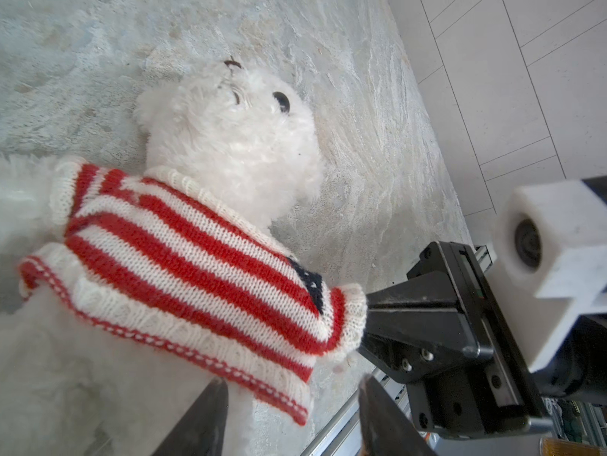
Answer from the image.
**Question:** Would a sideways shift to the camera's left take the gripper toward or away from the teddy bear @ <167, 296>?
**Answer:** Toward

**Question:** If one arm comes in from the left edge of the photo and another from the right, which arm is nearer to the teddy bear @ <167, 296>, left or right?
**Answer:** Left

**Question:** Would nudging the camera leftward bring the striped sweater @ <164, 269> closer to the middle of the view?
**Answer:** Yes

